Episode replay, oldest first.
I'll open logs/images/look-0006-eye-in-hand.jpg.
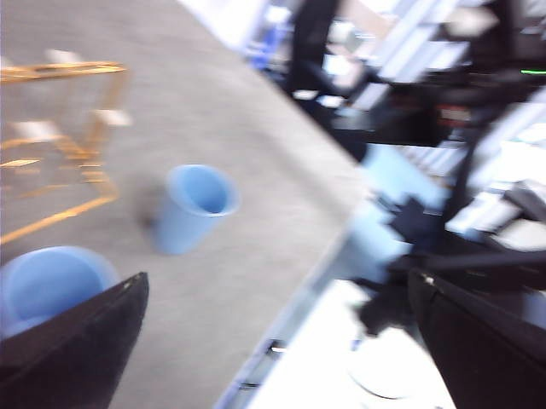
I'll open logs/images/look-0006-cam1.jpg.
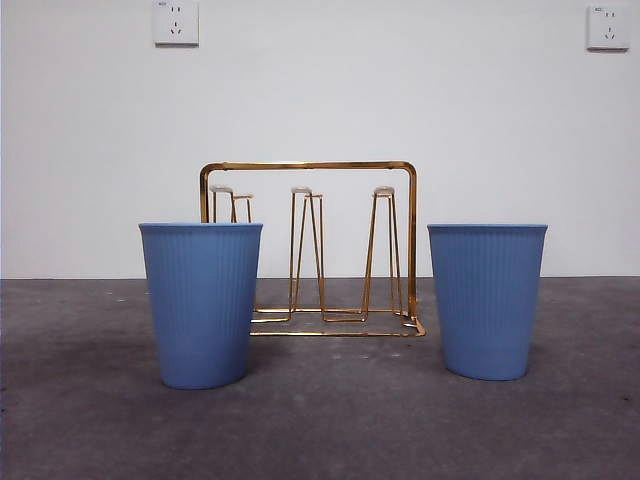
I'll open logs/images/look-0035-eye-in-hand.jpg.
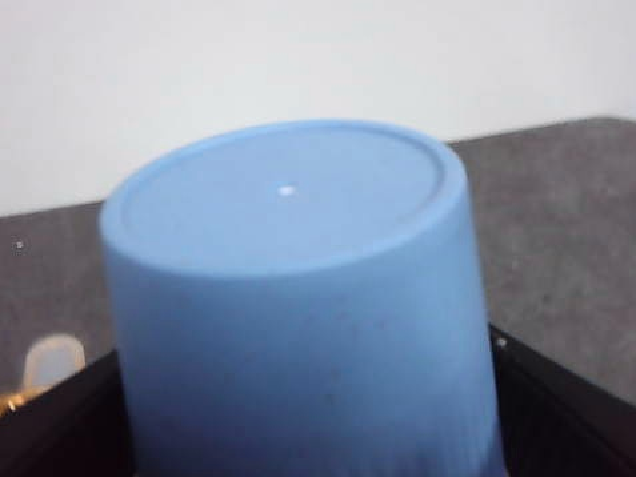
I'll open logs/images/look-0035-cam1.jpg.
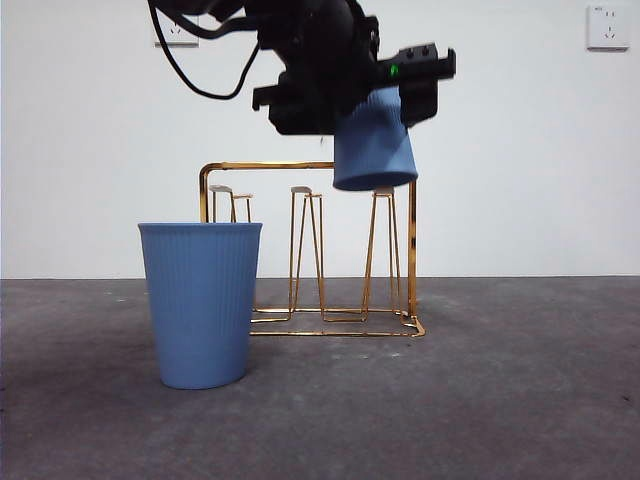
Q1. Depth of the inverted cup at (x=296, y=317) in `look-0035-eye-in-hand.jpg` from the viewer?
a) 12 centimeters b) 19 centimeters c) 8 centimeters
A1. c

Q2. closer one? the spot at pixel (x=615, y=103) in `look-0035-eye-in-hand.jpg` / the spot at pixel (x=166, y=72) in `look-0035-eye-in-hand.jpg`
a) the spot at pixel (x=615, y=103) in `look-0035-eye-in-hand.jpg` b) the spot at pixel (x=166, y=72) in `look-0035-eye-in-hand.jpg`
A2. b

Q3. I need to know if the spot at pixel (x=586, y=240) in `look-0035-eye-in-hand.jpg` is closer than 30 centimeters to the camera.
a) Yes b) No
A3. b

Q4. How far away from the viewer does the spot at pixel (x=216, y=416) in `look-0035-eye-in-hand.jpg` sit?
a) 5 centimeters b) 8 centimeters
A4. b

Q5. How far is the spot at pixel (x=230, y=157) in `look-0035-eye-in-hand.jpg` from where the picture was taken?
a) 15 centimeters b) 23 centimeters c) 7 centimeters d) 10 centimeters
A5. d

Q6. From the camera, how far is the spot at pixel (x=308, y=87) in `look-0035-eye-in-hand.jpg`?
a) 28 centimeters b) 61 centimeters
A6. b

